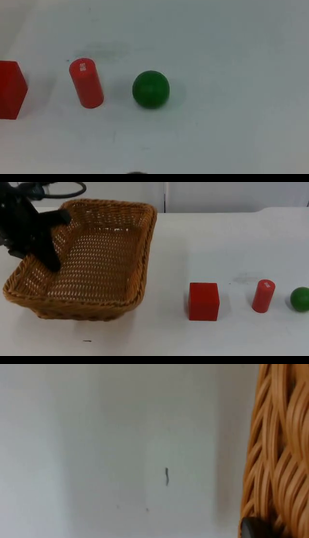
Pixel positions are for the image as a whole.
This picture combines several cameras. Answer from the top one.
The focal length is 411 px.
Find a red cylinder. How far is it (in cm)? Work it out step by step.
Pixel: (86, 82)
Edge pixels: (74, 86), (99, 79)
Size in pixels = √((99 - 74)² + (86 - 79)²) = 26 px
Actual size ≈ 2.9 cm
Depth = focal length · actual size / size in pixels = 411 · 2.9 / 26 = 45.8 cm
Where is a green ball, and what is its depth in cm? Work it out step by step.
Pixel: (151, 89)
Edge pixels: (150, 70), (150, 108)
Size in pixels = 108 - 70 = 38 px
Actual size ≈ 4.3 cm
Depth = focal length · actual size / size in pixels = 411 · 4.3 / 38 = 46.5 cm
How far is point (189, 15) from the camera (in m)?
0.589
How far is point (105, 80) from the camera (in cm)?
51.4
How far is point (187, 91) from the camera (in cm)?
49.8
